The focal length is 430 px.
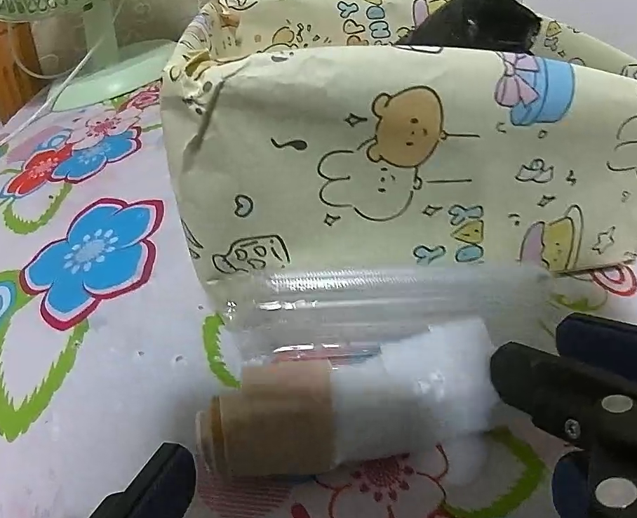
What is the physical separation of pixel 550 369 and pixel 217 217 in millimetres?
96

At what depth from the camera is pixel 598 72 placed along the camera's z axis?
0.105 meters

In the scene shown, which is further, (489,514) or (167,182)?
(167,182)

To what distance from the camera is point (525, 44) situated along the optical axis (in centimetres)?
10.6

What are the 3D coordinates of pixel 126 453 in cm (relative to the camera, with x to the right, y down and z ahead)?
(-6.7, 6.2, 12.5)

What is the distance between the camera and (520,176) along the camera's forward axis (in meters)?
0.126

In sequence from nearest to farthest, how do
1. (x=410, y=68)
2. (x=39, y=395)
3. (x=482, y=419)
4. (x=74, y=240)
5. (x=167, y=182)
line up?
1. (x=410, y=68)
2. (x=482, y=419)
3. (x=39, y=395)
4. (x=74, y=240)
5. (x=167, y=182)

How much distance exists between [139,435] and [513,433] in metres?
0.127

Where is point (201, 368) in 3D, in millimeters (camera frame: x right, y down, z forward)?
(-43, 39, 149)

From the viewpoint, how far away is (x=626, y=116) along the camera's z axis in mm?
112

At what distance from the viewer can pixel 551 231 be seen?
14.7 cm

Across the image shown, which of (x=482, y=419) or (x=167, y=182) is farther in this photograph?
(x=167, y=182)

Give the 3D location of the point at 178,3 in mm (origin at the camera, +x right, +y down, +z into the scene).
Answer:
(-192, -343, 480)

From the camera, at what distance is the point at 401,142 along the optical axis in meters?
0.110

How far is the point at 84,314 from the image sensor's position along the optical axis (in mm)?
172

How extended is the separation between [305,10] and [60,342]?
20.4cm

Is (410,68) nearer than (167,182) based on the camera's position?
Yes

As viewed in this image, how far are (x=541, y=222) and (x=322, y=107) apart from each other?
0.094 meters

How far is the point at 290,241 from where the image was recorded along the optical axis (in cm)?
12.8

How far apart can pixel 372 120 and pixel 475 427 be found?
0.315ft

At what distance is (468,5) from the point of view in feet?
0.347

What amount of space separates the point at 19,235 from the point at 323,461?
0.755 ft

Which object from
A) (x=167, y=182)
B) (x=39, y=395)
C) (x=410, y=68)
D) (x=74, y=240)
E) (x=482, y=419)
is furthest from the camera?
(x=167, y=182)
